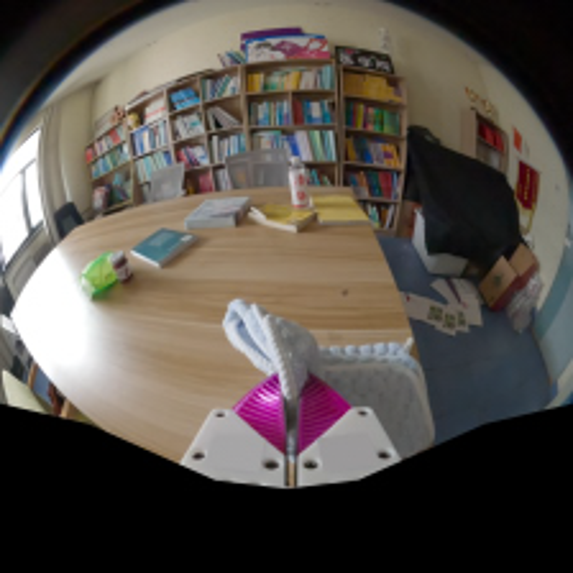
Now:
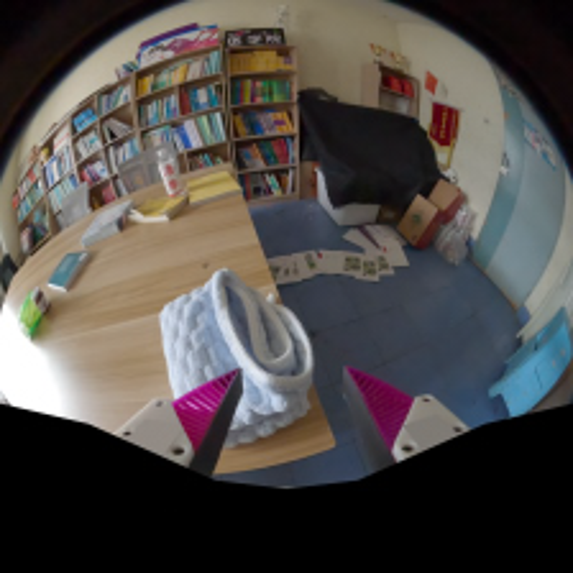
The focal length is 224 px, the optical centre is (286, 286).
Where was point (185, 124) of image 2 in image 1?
[297, 134]
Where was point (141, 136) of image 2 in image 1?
[250, 135]
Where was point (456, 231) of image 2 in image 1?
[526, 299]
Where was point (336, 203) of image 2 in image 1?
[431, 250]
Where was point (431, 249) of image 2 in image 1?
[502, 313]
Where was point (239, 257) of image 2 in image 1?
[376, 292]
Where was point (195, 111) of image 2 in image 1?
[308, 123]
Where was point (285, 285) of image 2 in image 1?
hidden
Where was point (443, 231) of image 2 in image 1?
[516, 297]
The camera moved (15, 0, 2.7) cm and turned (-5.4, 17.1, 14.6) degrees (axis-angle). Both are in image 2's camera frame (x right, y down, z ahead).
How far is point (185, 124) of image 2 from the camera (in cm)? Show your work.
Same point in image 1: (297, 134)
Lens distortion: too large to triangulate
Depth by eye ≈ 139.4 cm
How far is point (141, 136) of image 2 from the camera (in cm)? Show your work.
Same point in image 1: (250, 135)
Lens distortion: too large to triangulate
Depth by eye ≈ 129.8 cm
